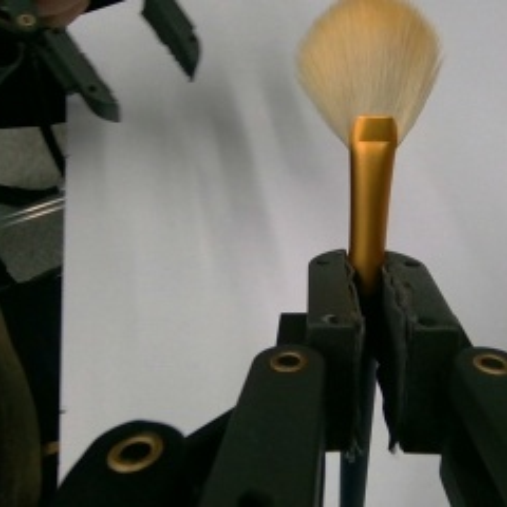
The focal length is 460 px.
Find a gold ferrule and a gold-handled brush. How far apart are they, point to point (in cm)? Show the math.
Gold ferrule: pixel (374, 132), depth ≈ 8.6 cm
Gold-handled brush: pixel (368, 51), depth ≈ 8.8 cm
Gap across the image ≈ 1.6 cm
Depth gap = 8.8 - 8.6 = 0.2 cm
Straight-line distance = √(gap across the image² + depth gap²) = √(1.6² + 0.2²) = 1.6 cm
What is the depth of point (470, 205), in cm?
26.5
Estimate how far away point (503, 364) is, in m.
0.070
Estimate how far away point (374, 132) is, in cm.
8.6
